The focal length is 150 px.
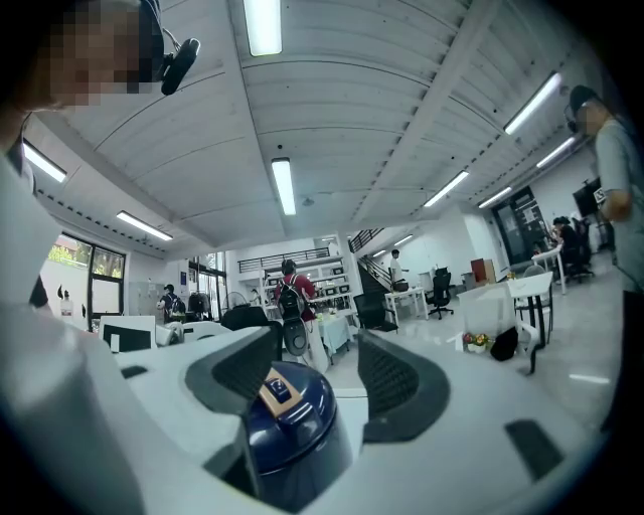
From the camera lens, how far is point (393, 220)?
4.002 metres

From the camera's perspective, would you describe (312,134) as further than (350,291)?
No

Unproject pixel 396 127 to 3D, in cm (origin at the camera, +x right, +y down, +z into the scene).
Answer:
(104.9, -163.2, 143.1)

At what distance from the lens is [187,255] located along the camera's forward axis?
3.398 metres

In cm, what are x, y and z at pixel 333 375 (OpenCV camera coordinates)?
(27.3, 164.1, 177.0)

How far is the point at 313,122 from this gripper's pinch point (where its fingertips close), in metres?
1.947

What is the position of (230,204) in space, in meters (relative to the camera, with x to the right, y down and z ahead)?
(-1.458, -0.915, 2.418)

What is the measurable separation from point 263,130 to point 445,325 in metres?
4.099

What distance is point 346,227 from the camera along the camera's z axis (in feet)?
12.910

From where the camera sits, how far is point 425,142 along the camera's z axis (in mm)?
1626

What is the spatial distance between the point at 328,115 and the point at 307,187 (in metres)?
1.241

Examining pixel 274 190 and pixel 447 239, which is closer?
pixel 274 190

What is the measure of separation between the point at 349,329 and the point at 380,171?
279.9 cm

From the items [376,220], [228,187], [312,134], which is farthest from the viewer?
[376,220]

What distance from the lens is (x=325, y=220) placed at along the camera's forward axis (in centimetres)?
376.6

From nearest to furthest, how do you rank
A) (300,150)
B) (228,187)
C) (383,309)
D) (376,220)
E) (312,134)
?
1. (312,134)
2. (300,150)
3. (228,187)
4. (383,309)
5. (376,220)

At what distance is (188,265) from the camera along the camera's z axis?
4.100 m

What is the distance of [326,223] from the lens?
3943 mm

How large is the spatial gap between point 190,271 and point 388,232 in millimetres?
6482

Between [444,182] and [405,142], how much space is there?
6.501 feet

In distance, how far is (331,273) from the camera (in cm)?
344.8

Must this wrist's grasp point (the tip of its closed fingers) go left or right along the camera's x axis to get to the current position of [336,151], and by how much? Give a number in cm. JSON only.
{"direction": "right", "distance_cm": 31.1}

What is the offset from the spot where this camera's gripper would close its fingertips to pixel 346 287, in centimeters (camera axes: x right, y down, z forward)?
(73.1, 62.5, 316.3)

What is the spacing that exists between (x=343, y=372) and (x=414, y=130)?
331.9 centimetres

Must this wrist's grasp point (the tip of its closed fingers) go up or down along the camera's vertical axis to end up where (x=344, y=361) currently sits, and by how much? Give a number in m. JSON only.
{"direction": "down", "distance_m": 1.588}

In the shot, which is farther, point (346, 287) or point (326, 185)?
point (346, 287)

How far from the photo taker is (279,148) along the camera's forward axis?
5.235 ft
